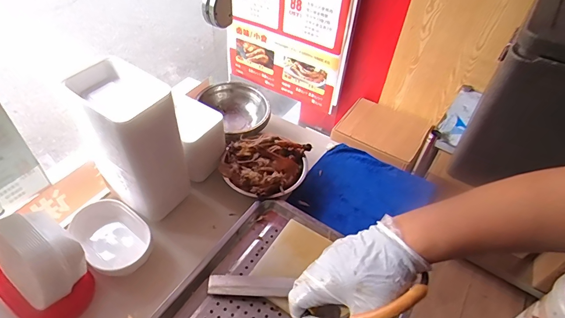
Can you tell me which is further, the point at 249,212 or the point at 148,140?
the point at 249,212

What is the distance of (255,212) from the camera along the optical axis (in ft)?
2.371

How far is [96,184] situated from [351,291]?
2.062 feet

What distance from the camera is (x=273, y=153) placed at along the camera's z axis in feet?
2.587

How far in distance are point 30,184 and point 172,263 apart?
0.976ft

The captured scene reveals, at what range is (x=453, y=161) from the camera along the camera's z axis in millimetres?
1116

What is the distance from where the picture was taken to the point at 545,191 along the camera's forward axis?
1.057 ft

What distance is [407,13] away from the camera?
4.537 ft

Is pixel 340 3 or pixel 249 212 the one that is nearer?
pixel 249 212

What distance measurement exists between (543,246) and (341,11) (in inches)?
53.27

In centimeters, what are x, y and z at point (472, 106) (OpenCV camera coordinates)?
(79.5, -22.1, 151.9)

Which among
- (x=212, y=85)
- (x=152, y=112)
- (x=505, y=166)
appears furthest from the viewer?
(x=505, y=166)

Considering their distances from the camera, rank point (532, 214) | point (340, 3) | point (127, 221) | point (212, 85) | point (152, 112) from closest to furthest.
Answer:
point (532, 214), point (152, 112), point (127, 221), point (212, 85), point (340, 3)

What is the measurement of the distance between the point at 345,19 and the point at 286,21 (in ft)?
1.029

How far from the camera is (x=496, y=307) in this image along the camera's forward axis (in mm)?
1439

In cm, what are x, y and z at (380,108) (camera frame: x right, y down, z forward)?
(50.8, -26.1, 186.2)

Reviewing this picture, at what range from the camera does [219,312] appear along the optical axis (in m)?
0.589

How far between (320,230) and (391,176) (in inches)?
10.98

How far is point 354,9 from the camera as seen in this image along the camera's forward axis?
143.6 cm

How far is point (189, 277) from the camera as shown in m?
0.613

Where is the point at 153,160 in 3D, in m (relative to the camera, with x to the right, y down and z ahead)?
(-0.239, 0.004, 0.638)

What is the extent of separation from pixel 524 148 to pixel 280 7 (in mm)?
1159
